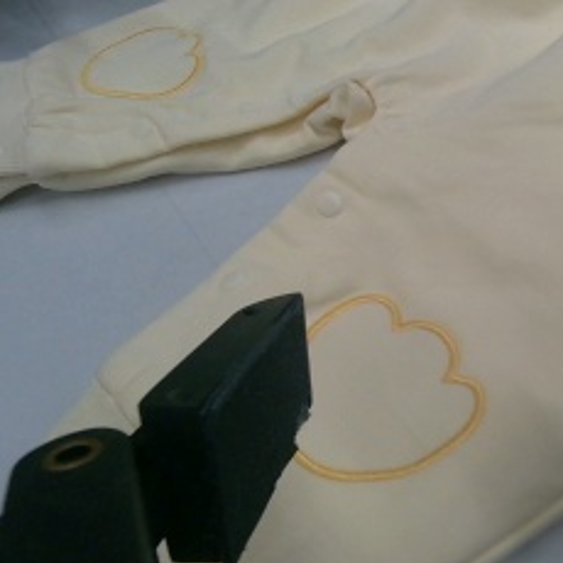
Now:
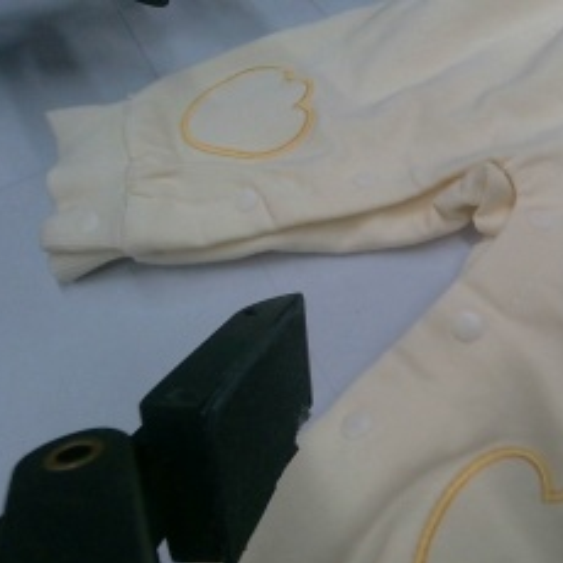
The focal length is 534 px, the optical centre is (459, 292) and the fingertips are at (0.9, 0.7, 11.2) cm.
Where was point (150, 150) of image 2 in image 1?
[50, 92]
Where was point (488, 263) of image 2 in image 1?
[348, 155]
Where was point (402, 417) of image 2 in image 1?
[274, 274]
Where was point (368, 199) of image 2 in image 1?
[250, 120]
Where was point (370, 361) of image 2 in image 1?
[249, 236]
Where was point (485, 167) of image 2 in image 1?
[348, 85]
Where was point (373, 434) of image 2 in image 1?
[247, 286]
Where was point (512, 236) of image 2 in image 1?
[370, 136]
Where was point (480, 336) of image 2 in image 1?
[341, 211]
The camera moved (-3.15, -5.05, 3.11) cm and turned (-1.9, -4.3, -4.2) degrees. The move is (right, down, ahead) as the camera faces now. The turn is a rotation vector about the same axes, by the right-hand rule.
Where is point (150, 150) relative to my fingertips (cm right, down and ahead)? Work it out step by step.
Same point in image 1: (50, 92)
Lens distortion: small
With the camera's turn undone = (50, 92) rotated by (1.9, 4.3, 4.2) degrees = (121, 55)
Disparity in y = 55 - 150 = -95 px
Pixels from centre = 55 - 292 = -237 px
Depth = (focal length · move down - pixels from centre · move ahead) / disparity = (534 · (-5.05) - (-237) · 3.11) / (-95) = (-2696.7 - (-737.07)) / (-95) = -1959.63 / (-95) = 20.6 cm
Right of the camera = (x - centre x) · depth / focal length = (150 - 459) · 20.6 / 534 = -11.9 cm
Down from the camera = (y - centre y) · depth / focal length = (150 - 292) · 20.6 / 534 = -5.5 cm
Offset = (right, down, depth) - fingertips = (-11.9, -5.5, 20.6) - (0.9, 0.7, 11.2) = (-12.8, -6.2, 9.4) cm
Is that point where the fingertips would close? no
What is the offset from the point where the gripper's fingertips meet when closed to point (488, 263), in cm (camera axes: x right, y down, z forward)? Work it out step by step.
Same point in image 1: (348, 155)
Lens distortion: small
With the camera's turn undone = (348, 155) rotated by (1.9, 4.3, 4.2) degrees = (399, 131)
Disparity in y = 131 - 263 = -132 px
Pixels from centre = 131 - 292 = -161 px
Depth = (focal length · move down - pixels from centre · move ahead) / disparity = (534 · (-5.05) - (-161) · 3.11) / (-132) = (-2696.7 - (-500.71)) / (-132) = -2195.99 / (-132) = 16.6 cm
Right of the camera = (x - centre x) · depth / focal length = (488 - 459) · 16.6 / 534 = 0.9 cm
Down from the camera = (y - centre y) · depth / focal length = (263 - 292) · 16.6 / 534 = -0.9 cm
Offset = (right, down, depth) - fingertips = (0.9, -0.9, 16.6) - (0.9, 0.7, 11.2) = (0.0, -1.6, 5.4) cm
Is that point where the fingertips would close? no
